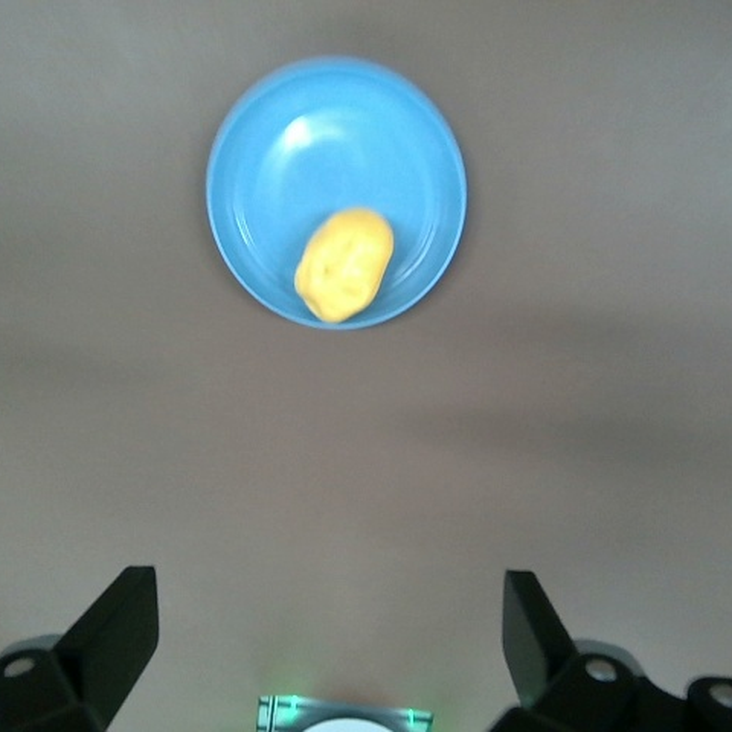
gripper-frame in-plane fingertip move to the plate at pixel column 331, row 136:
Left 1.9 cm and up 20.4 cm.
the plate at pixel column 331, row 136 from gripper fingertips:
37.9 cm.
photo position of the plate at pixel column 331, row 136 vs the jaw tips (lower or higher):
Higher.
